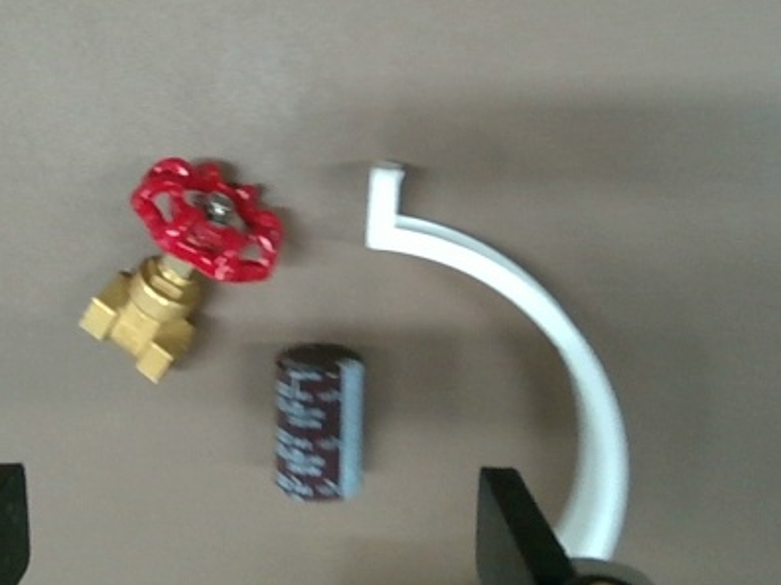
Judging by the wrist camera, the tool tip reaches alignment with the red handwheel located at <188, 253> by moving up.
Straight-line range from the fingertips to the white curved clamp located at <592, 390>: 5.1 inches.
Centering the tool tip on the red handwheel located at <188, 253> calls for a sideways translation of 0.9 inches left.
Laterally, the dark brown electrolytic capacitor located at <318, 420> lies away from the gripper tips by 0.6 inches right.
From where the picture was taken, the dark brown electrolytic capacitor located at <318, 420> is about 9.7 inches away.
